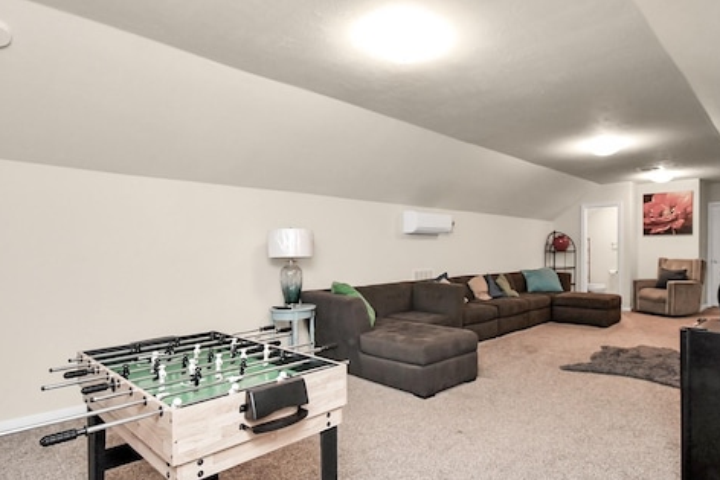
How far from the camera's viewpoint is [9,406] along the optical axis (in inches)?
124

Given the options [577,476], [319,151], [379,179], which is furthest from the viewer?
[379,179]

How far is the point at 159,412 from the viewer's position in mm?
1349

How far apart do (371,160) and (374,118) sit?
626 mm

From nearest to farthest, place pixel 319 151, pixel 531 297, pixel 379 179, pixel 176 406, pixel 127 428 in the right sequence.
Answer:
pixel 176 406, pixel 127 428, pixel 319 151, pixel 379 179, pixel 531 297

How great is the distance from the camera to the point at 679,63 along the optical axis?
2573mm

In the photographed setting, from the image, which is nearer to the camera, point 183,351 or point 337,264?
point 183,351

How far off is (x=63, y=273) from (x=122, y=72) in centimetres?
148

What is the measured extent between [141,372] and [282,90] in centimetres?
232

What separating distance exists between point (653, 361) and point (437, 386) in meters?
2.38

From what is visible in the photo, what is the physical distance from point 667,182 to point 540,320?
3.57 m

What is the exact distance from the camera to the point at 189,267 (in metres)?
3.92

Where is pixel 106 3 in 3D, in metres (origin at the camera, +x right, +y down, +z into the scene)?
(-1.25, -1.17, 2.37)

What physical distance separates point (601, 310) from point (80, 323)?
19.8 ft

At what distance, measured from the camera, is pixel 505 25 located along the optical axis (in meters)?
2.39

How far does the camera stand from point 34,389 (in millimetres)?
3225

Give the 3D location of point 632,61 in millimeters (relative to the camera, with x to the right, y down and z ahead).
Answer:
(1761, -1150, 2753)

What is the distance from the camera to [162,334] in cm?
375

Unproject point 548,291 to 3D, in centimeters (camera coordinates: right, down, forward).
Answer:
(304, 84, 690)

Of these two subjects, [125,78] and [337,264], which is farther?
[337,264]

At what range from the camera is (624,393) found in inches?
132

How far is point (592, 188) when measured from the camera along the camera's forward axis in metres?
7.79

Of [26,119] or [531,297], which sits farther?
[531,297]
